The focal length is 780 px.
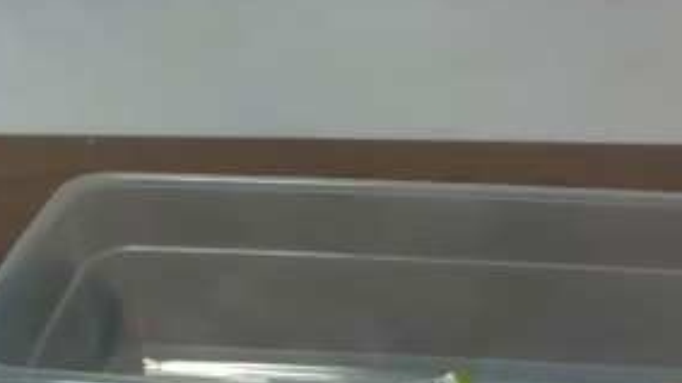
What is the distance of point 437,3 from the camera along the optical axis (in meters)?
0.586

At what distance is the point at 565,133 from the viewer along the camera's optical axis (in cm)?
63.5

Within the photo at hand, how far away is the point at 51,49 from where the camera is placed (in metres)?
0.588

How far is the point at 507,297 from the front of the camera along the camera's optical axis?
1.142 ft

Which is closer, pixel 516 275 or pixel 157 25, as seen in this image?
pixel 516 275

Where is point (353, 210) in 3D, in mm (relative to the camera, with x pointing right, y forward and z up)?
(4, 324, -8)

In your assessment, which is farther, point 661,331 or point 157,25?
point 157,25

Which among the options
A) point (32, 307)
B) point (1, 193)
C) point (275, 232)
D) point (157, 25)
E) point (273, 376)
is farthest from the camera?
point (157, 25)

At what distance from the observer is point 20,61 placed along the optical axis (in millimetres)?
591

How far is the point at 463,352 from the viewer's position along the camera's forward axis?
0.366 m

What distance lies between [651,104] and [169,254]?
1.428 feet

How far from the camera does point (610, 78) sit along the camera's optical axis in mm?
616

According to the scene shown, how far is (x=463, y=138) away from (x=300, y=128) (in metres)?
0.130

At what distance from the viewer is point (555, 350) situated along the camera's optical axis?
36.4 cm

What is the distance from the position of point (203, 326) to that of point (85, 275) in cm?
6.7

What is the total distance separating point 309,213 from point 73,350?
110 mm

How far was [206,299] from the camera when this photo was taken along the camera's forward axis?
0.350 meters

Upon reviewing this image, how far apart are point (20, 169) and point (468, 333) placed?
35.8cm

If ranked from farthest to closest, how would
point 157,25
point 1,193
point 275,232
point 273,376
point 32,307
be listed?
point 157,25, point 1,193, point 273,376, point 275,232, point 32,307

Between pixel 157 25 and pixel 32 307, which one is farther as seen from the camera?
pixel 157 25

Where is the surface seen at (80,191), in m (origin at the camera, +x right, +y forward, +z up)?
(-0.105, 0.308, 0.000)

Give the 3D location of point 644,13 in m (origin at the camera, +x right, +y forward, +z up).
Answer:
(0.217, 0.596, 0.128)

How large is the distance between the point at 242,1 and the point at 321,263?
0.300 m
